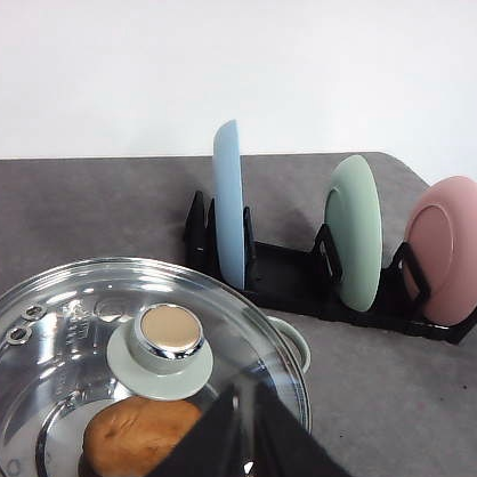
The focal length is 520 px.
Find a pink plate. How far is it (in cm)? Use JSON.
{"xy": [449, 245], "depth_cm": 64.3}
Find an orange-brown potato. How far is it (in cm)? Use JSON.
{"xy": [139, 438], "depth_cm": 37.9}
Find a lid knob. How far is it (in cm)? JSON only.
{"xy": [170, 342], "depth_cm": 32.4}
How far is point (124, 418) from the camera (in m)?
0.386
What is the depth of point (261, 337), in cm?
44.2
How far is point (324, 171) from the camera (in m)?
1.016
